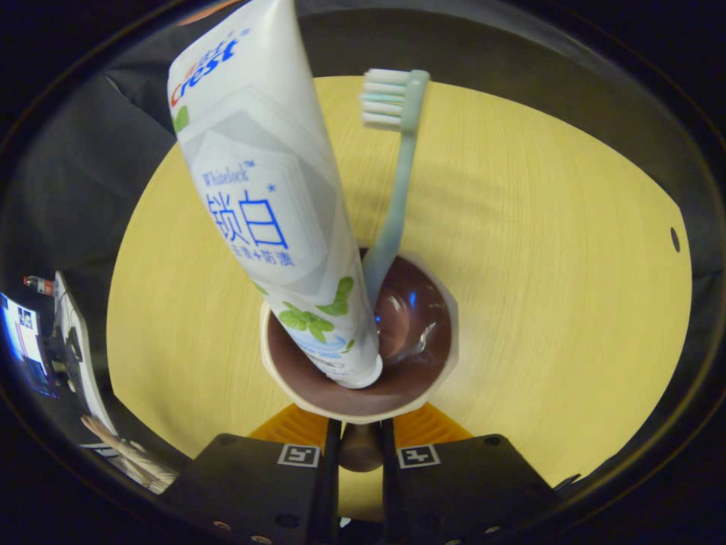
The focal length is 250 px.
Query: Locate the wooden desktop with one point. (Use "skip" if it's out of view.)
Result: (542, 303)
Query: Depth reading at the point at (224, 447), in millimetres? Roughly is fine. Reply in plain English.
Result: 54 millimetres, roughly.
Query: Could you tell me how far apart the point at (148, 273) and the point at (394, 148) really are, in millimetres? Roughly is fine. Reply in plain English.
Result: approx 373 millimetres
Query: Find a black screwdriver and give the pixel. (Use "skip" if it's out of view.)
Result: skip
